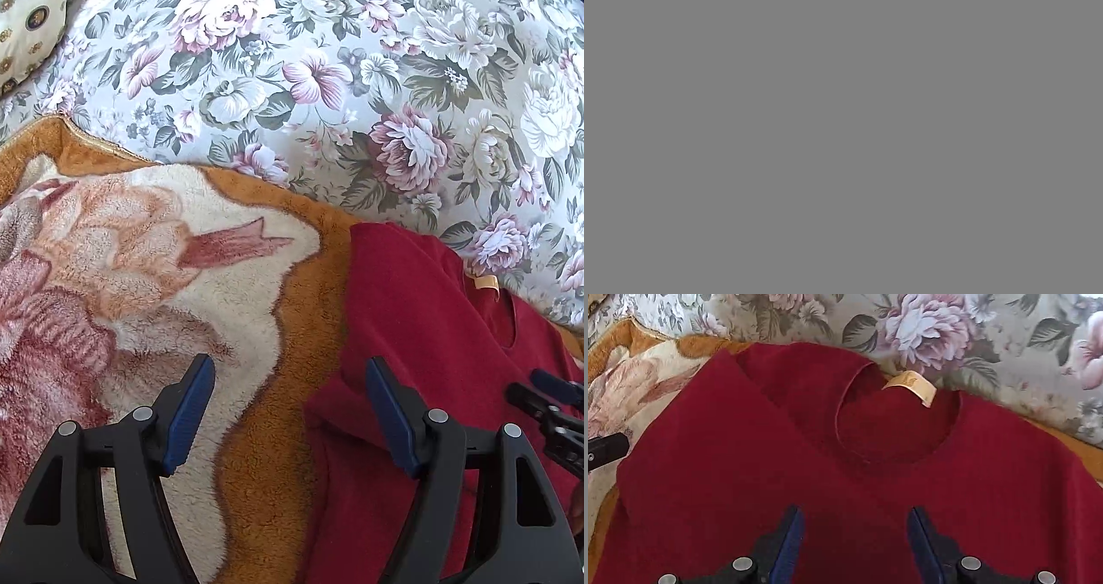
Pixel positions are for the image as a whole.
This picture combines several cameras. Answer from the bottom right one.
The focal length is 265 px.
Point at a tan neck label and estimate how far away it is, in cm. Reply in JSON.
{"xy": [911, 386], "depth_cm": 19.8}
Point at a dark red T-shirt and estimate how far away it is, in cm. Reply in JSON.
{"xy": [807, 466], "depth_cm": 15.2}
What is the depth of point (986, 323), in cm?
17.0
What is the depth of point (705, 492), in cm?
13.8
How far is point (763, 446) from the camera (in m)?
0.157
